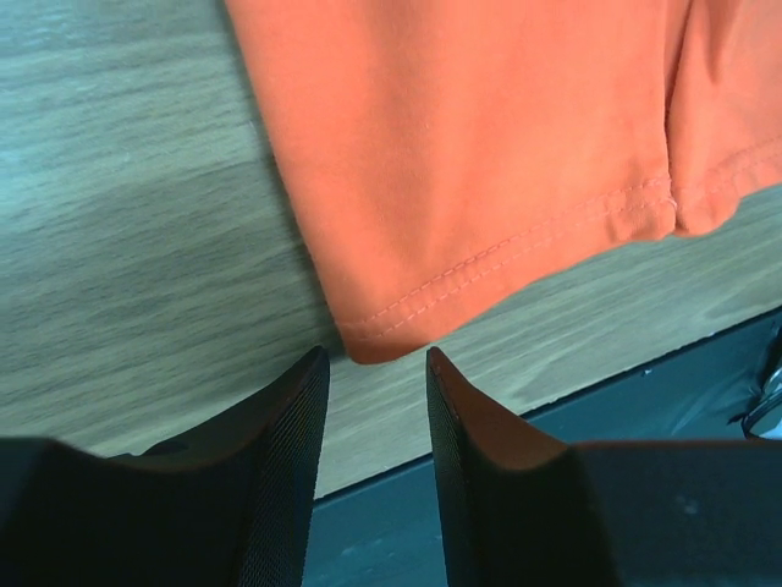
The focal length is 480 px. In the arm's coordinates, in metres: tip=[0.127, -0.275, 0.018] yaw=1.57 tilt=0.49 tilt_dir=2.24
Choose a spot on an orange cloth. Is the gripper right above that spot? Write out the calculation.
Orange cloth: pixel (468, 147)
Going straight down, the gripper lands at: (373, 359)
Error right in the picture ≈ 0.030 m
Error up in the picture ≈ 0.062 m
Picture right, in the arm's axes = (cos(yaw), sin(yaw)) = (cos(1.57), sin(1.57)) = (0.001, 1.000)
Picture up, in the arm's axes = (-sin(yaw), cos(yaw)) = (-1.000, 0.001)
Move = error right * picture right + error up * picture up = 0.030 * (0.001, 1.000) + 0.062 * (-1.000, 0.001) = (-0.062, 0.030) m
New position = tip + move = (0.127, -0.275) + (-0.062, 0.030) = (0.065, -0.245) m
Distance to move = sqrt((-0.062)^2 + 0.030^2) = 0.069 m
Lined up (within 0.02 m)? 0.069 >= 0.02, so no
